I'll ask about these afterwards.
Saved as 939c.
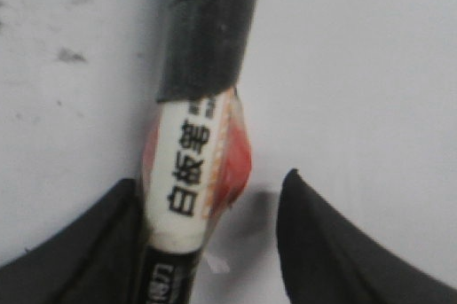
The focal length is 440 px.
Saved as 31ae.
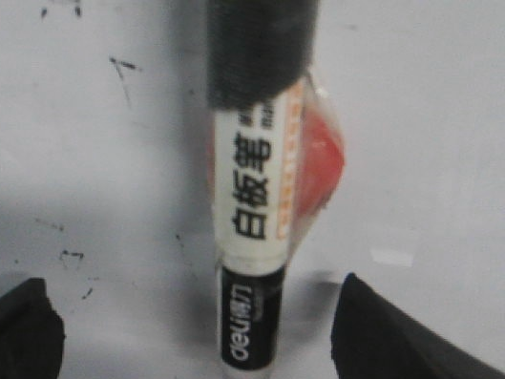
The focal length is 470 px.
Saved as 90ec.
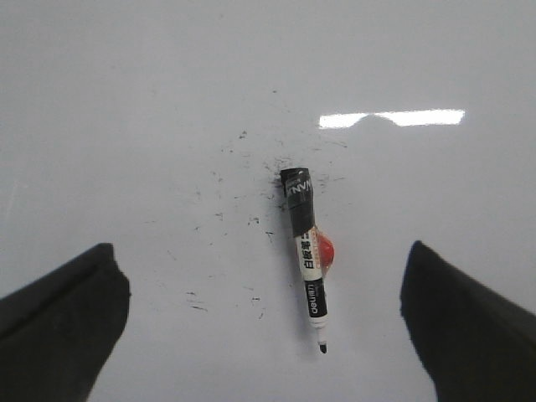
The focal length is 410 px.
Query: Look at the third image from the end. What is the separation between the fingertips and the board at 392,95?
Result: 2.5 in
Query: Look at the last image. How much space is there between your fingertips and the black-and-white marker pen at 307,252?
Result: 7.3 in
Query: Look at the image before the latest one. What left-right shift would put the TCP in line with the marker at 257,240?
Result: Right by 0.4 in
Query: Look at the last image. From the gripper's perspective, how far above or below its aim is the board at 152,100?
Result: Up by 0.8 in
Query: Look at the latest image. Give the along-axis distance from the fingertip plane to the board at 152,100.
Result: 8.9 in
